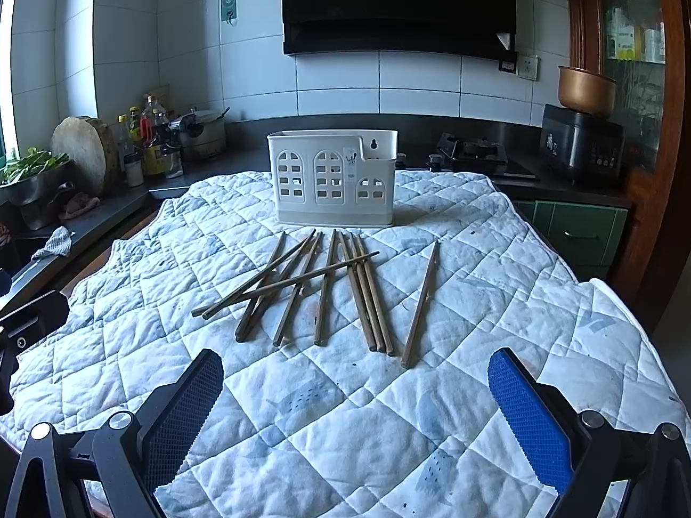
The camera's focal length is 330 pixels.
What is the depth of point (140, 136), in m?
0.899
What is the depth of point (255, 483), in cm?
17.3
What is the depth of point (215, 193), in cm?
69.4
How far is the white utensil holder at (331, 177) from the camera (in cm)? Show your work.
Physical span: about 18.9 cm
Edge pixels: (272, 178), (393, 178)
Span in the image = 393 - 272 = 121 px
Distance from the camera = focal length * physical span / span in the image = 330 * 18.9 / 121 = 51.5 cm
